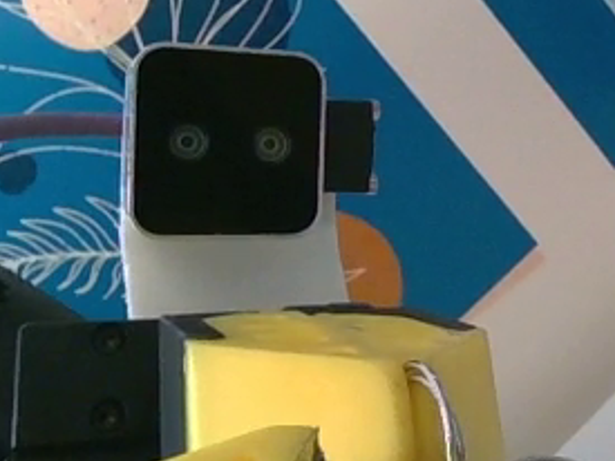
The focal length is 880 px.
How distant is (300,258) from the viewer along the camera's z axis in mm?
210

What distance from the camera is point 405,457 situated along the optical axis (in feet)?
0.37

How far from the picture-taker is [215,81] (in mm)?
198

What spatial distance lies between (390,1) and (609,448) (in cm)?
43.3

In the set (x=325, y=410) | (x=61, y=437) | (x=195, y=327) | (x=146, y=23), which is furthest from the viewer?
(x=146, y=23)

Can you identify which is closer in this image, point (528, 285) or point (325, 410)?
point (325, 410)

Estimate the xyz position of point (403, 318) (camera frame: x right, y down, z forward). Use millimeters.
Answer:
(18, 17, 167)

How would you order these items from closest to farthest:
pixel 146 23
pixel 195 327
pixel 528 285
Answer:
1. pixel 195 327
2. pixel 146 23
3. pixel 528 285

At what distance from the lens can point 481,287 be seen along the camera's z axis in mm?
817

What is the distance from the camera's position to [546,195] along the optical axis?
818 millimetres

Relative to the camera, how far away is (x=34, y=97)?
75.4cm

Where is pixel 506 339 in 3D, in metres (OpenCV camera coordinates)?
(0.189, 0.103, 0.826)

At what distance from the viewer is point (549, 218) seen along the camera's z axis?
82.0cm

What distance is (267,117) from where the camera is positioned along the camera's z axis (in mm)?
201

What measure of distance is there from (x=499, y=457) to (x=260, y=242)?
8.7 centimetres

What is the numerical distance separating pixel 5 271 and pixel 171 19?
1.725ft

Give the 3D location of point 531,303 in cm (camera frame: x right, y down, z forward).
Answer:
(21.3, 7.0, 82.5)

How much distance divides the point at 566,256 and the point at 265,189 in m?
0.68

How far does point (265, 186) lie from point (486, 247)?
638 millimetres

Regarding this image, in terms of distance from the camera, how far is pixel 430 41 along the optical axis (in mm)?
790

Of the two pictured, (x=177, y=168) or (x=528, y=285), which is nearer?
(x=177, y=168)

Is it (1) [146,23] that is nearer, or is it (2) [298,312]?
(2) [298,312]

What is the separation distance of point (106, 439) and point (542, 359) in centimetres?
70.6
